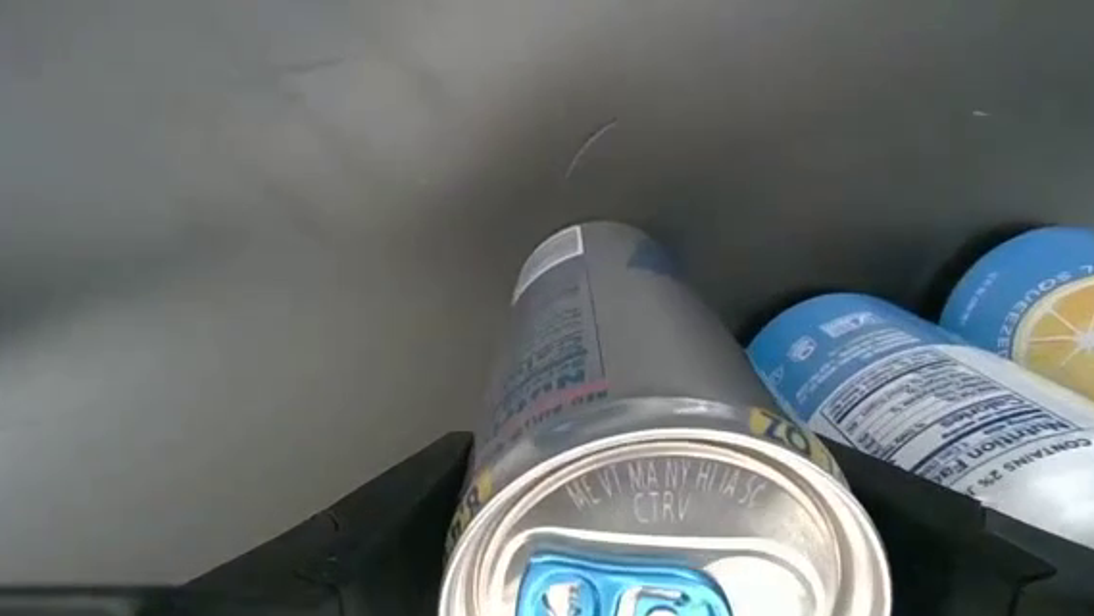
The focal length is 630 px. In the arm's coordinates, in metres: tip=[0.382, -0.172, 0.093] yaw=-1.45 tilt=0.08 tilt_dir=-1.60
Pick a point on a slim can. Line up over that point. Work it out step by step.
Slim can: pixel (1062, 301)
Where the gripper would land: (627, 462)
Error right in the image ≈ 0.116 m
Error up in the image ≈ 0.014 m
Image right, in the arm's axes = (cos(yaw), sin(yaw)) = (cos(-1.45), sin(-1.45)) = (0.121, -0.993)
Image up, in the arm's axes = (-sin(yaw), cos(yaw)) = (0.993, 0.121)
Move = error right × image right + error up × image up = 0.116 × (0.121, -0.993) + 0.014 × (0.993, 0.121) = (0.028, -0.113) m
Target = tip + move = (0.382, -0.172) + (0.028, -0.113) = (0.410, -0.285) m
Distance to move = √(0.028² + (-0.113)²) = 0.116 m
Already lined up (within 0.02 m)? 0.116 ≥ 0.02, so no
